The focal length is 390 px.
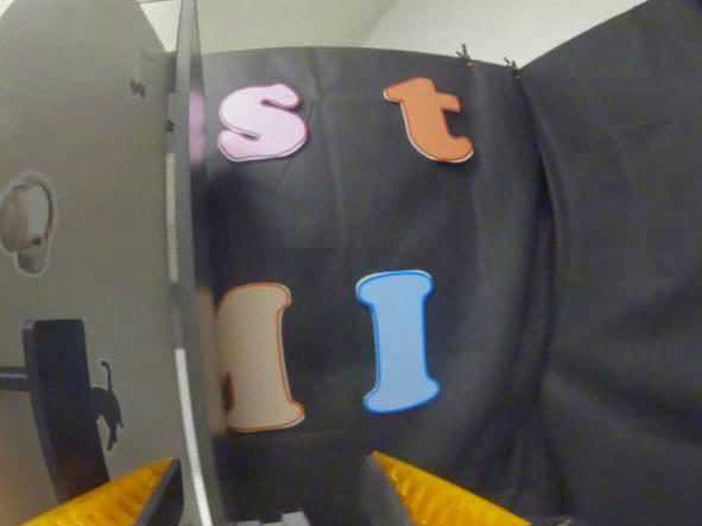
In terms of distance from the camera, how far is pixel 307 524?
16.94 inches

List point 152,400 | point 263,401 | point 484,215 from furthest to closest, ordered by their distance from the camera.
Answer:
point 484,215
point 263,401
point 152,400

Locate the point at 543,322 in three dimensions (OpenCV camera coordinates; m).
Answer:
(0.487, 0.148, 0.854)

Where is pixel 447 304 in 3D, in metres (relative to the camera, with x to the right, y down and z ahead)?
(0.204, 0.093, 0.778)

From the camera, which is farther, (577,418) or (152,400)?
(577,418)

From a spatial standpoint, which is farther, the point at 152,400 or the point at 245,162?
the point at 245,162

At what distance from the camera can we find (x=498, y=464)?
0.82 m

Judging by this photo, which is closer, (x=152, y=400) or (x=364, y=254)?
(x=152, y=400)

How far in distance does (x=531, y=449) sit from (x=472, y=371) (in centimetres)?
37.4

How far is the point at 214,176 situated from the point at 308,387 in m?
0.51

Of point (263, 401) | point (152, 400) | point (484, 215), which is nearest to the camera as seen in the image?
point (152, 400)

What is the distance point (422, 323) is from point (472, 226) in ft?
0.89

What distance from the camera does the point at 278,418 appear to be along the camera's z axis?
2.165 feet

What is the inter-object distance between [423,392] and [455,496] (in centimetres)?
68.6

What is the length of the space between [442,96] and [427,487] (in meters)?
0.96

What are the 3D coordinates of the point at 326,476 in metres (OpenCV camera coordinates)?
(-0.030, 0.495, 0.668)

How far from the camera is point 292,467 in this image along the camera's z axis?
0.65 meters

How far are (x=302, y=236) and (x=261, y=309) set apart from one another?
0.18 metres

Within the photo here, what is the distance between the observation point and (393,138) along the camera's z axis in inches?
31.77

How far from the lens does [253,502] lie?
2.026 ft

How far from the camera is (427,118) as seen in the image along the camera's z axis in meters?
0.83

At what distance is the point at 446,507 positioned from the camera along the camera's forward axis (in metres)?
0.10

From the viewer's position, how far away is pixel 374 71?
0.84 m
